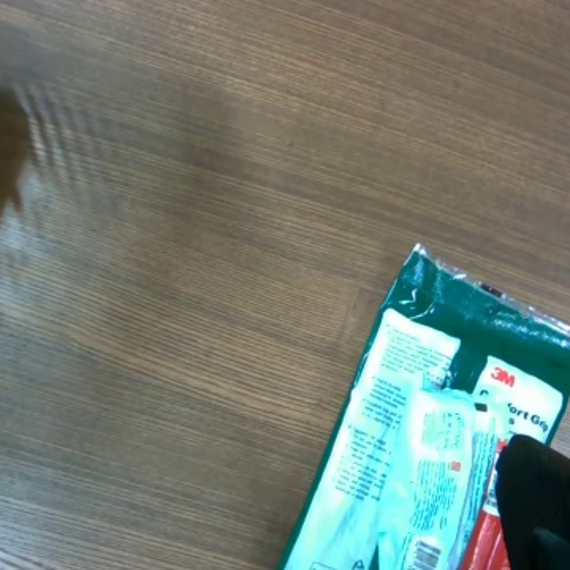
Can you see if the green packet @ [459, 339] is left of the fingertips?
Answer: no
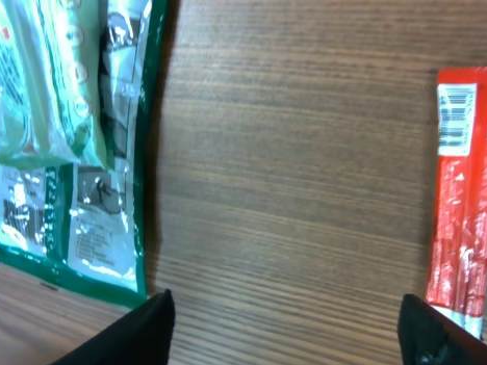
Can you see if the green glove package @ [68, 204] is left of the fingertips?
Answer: yes
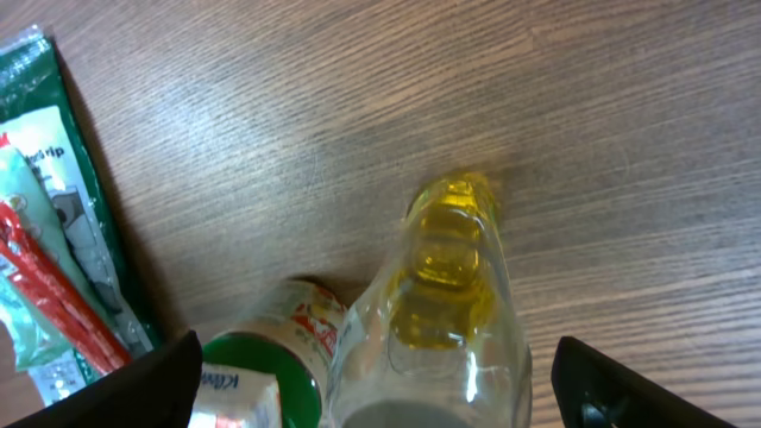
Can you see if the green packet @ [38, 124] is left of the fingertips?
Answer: yes
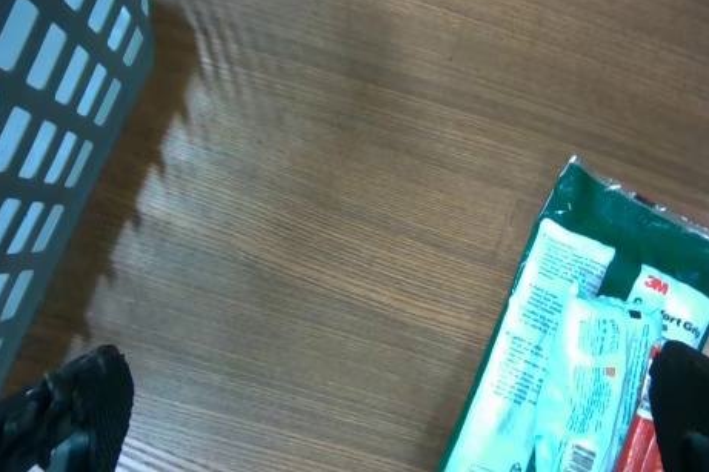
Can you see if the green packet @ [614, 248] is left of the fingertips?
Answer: no
